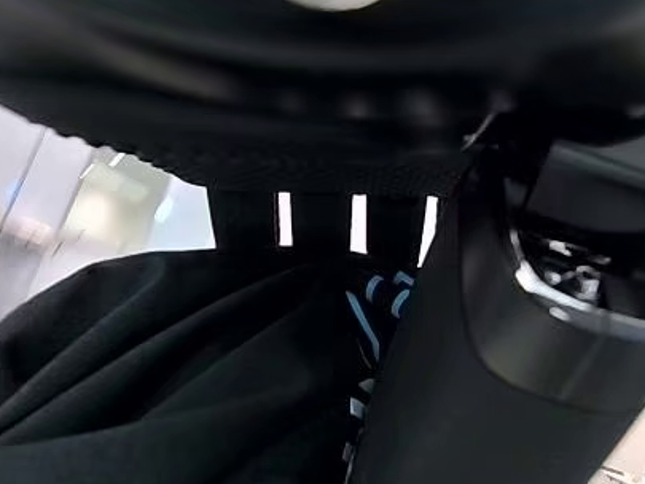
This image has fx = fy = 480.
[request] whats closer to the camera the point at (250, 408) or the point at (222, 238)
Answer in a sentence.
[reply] Out of the point at (250, 408) and the point at (222, 238), closest to the camera is the point at (250, 408).
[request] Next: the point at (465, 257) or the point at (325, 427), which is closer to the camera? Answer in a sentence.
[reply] Checking the point at (465, 257) against the point at (325, 427), the one with less depth is the point at (465, 257).
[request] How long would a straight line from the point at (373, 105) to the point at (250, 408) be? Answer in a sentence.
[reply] distance from the point at (373, 105) to the point at (250, 408) is roughly 62 millimeters
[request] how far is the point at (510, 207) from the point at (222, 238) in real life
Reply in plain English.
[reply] Straight-line distance, the point at (222, 238) to the point at (510, 207): 83 millimeters.
